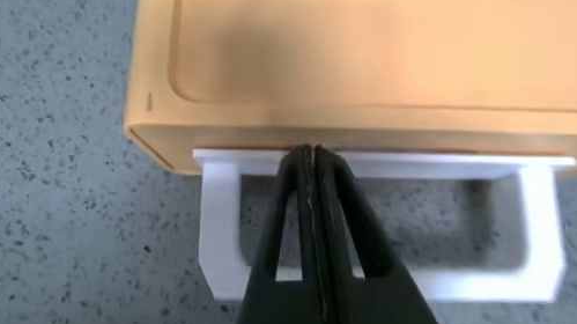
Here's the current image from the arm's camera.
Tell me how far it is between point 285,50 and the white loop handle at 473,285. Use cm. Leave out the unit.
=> 11.5
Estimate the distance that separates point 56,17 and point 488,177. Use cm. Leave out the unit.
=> 24.1
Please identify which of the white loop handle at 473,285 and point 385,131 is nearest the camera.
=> point 385,131
